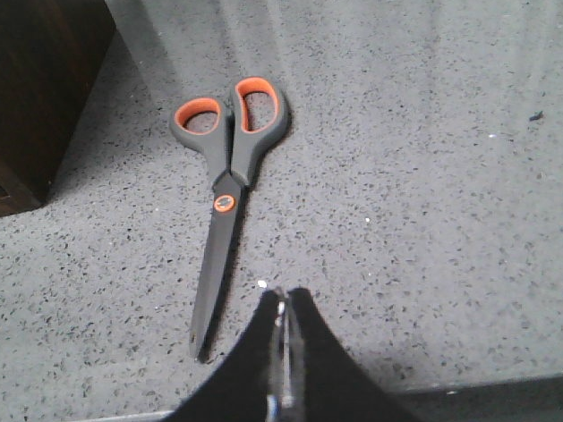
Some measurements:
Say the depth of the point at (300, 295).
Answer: Around 10.9 centimetres.
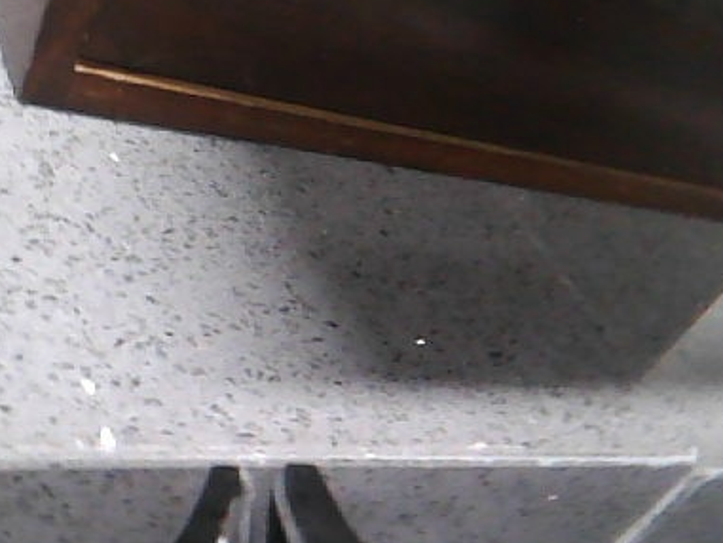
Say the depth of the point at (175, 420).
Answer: Around 18.1 centimetres.
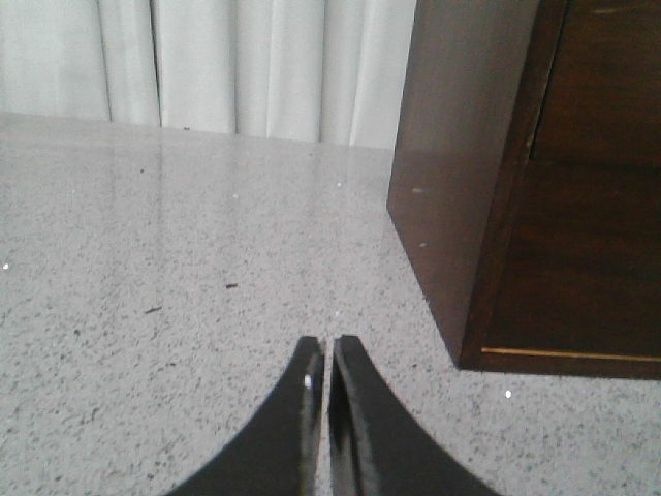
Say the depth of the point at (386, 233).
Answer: Around 44.9 centimetres.
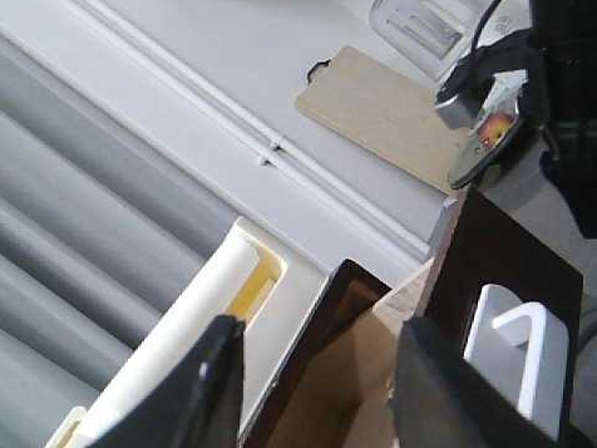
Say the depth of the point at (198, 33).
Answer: Around 120.0 centimetres.
